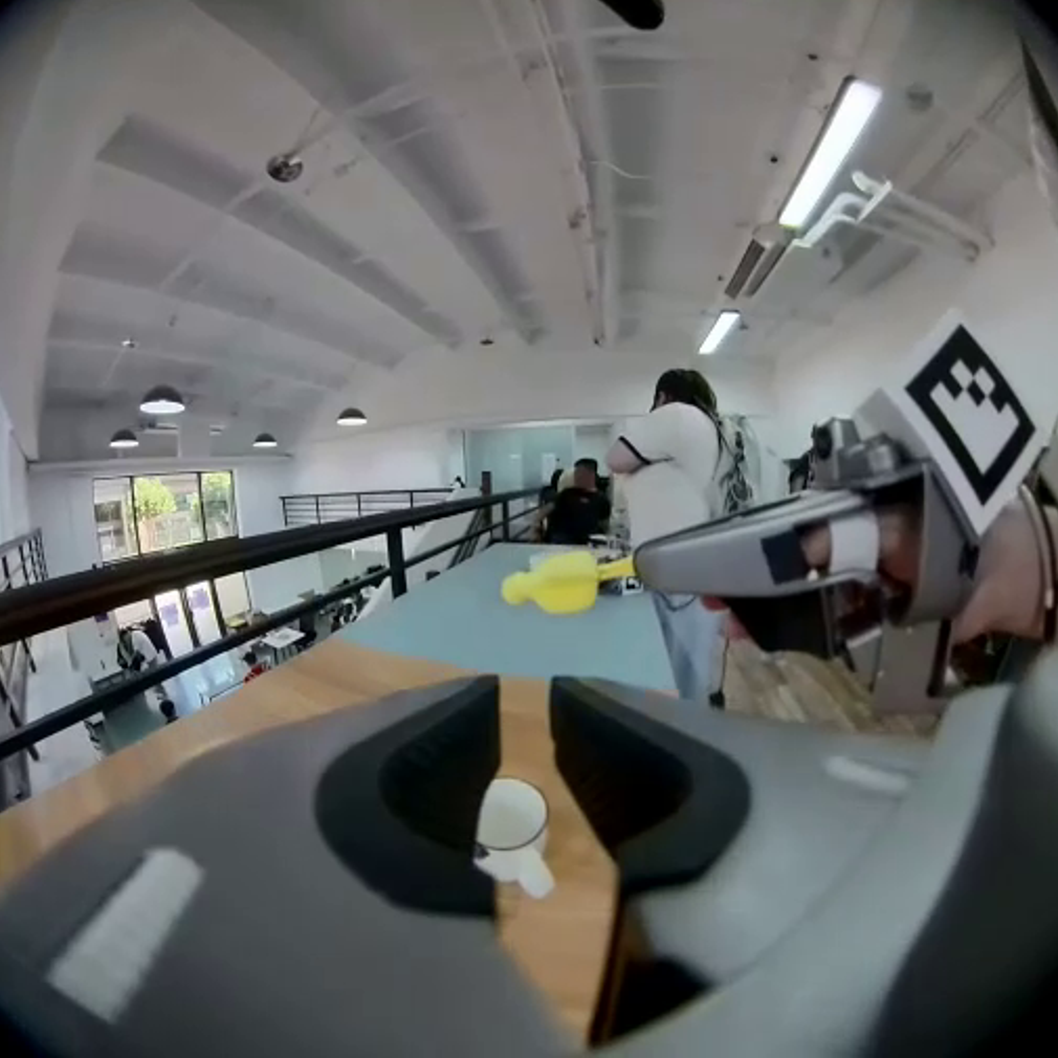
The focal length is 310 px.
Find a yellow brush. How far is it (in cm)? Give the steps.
Pixel: (564, 583)
Opposite edges: (567, 554), (567, 612)
Apparent span = 612 - 554 = 58 px
Actual span: about 3.4 cm
Depth = focal length * actual span / apparent span = 310 * 3.4 / 58 = 18.2 cm
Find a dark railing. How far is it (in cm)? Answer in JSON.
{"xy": [317, 508], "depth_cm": 680.0}
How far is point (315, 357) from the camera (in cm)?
484.1
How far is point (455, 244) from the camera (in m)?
2.617
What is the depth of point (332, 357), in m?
5.023
